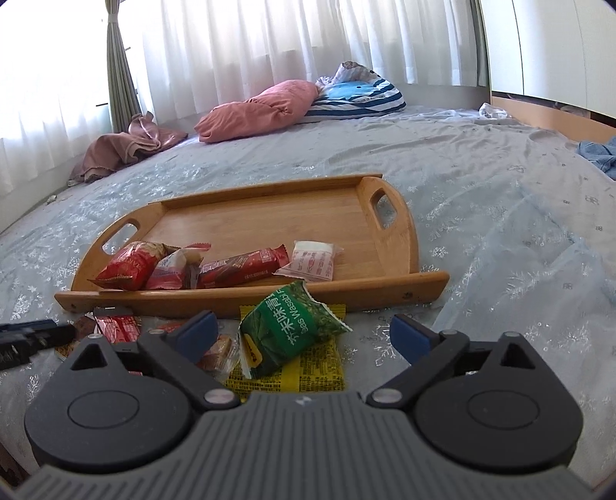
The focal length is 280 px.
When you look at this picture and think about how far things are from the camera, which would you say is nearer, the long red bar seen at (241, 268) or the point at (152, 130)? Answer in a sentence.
Between the long red bar seen at (241, 268) and the point at (152, 130), the lens is nearest to the long red bar seen at (241, 268).

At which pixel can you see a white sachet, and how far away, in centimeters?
(313, 264), 22.7 cm

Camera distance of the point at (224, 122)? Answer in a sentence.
The point at (224, 122) appears at a camera distance of 107.0 cm.

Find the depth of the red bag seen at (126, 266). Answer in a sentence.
The red bag seen at (126, 266) sits 22.4 cm from the camera.

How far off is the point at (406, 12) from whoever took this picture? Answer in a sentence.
Measured from the camera, the point at (406, 12) is 116.5 cm away.

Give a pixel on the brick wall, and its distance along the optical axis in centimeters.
I can't spot any brick wall.

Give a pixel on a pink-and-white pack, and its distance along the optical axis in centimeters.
(169, 268), 23.1 cm

